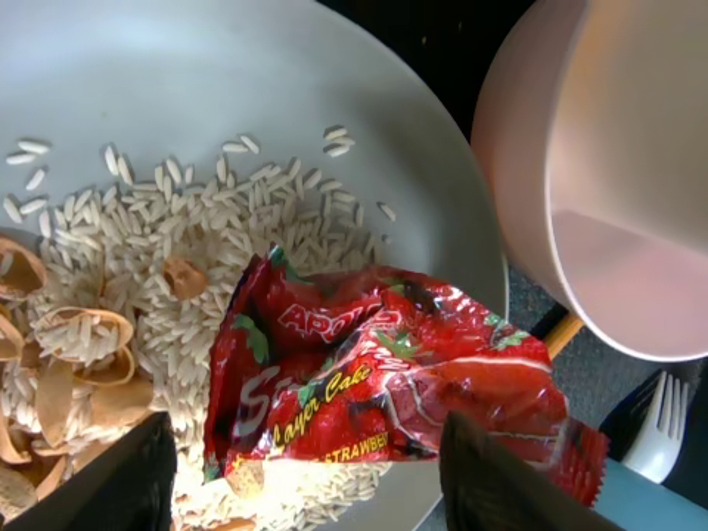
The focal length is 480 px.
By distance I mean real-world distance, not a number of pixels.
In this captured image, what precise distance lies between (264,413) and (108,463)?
0.038 meters

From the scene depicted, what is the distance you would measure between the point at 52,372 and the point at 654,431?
0.225 m

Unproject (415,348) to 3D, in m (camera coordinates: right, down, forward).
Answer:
(0.013, 0.019, 0.109)

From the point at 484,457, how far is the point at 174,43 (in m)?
0.111

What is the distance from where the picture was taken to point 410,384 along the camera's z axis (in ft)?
0.360

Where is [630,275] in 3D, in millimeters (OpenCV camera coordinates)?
(92, 3, 168)

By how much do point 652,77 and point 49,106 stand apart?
12.9 cm

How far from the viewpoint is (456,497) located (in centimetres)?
8.6

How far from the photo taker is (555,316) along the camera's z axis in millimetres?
187

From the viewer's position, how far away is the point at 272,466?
13.7 cm

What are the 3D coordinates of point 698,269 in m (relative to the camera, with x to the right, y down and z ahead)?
(0.112, 0.001, 0.165)

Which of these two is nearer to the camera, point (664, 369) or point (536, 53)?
point (536, 53)

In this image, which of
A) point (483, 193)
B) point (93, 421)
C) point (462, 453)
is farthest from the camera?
point (483, 193)

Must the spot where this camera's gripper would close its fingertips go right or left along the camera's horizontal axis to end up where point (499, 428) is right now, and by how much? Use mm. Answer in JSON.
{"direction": "right", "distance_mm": 43}

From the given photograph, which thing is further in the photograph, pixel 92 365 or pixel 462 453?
pixel 92 365

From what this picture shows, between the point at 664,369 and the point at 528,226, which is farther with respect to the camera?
the point at 664,369

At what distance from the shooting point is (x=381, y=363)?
0.347ft

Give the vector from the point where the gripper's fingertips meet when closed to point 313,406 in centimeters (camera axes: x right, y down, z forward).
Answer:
(0.1, -0.4, 0.7)

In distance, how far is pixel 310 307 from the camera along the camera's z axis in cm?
10.7

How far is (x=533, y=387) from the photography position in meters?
0.127

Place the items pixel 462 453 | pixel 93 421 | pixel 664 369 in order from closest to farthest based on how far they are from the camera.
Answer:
pixel 462 453
pixel 93 421
pixel 664 369

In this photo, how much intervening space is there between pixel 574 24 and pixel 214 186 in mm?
90

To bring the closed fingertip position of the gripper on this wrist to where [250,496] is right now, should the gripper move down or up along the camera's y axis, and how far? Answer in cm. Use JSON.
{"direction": "down", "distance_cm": 2.5}

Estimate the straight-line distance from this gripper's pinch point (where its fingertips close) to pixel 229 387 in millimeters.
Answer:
22

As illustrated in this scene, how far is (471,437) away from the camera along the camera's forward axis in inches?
3.21

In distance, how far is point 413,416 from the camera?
10.9cm
